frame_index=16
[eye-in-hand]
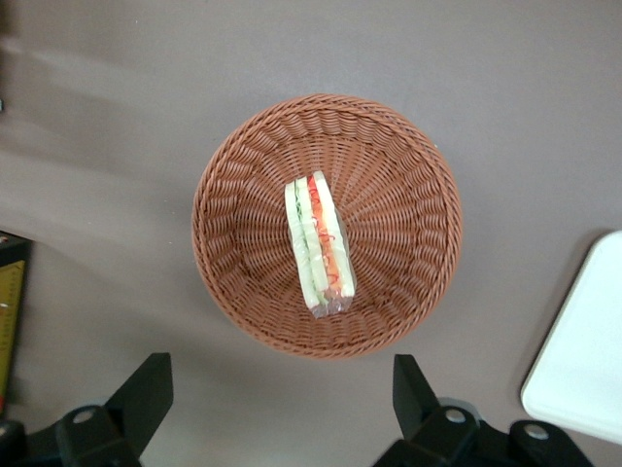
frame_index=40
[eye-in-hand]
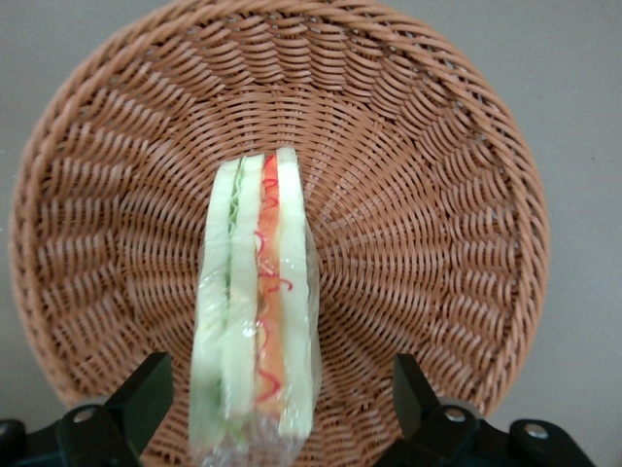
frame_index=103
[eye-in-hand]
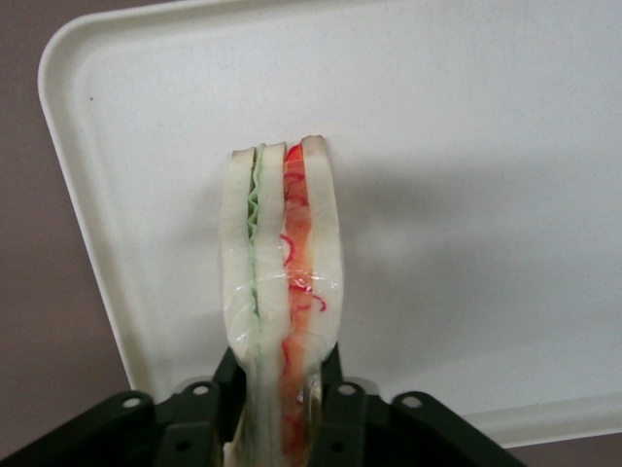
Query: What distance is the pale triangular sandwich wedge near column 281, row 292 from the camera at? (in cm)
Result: 13.6 cm
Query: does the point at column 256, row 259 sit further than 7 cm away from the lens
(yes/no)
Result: yes
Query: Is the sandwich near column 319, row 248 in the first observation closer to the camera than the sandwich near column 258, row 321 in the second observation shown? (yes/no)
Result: no
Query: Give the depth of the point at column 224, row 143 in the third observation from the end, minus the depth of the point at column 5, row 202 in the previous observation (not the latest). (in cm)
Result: 13.6 cm
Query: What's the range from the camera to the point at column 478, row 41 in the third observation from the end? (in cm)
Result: 41.3 cm
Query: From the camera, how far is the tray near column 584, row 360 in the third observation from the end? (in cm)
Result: 48.7 cm
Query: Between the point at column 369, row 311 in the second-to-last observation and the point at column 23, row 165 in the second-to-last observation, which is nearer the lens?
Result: the point at column 23, row 165 in the second-to-last observation
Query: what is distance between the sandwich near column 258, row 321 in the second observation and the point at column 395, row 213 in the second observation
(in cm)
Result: 12.3 cm
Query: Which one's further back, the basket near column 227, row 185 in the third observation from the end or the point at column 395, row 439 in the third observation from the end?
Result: the point at column 395, row 439 in the third observation from the end
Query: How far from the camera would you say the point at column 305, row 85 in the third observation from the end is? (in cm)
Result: 42.8 cm
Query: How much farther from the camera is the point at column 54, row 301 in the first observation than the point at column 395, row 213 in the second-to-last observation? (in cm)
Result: 25.7 cm
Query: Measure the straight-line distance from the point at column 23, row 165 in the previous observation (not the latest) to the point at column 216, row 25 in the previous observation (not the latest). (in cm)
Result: 12.4 cm
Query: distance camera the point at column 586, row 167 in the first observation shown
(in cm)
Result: 43.8 cm
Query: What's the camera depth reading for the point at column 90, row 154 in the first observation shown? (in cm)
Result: 45.3 cm
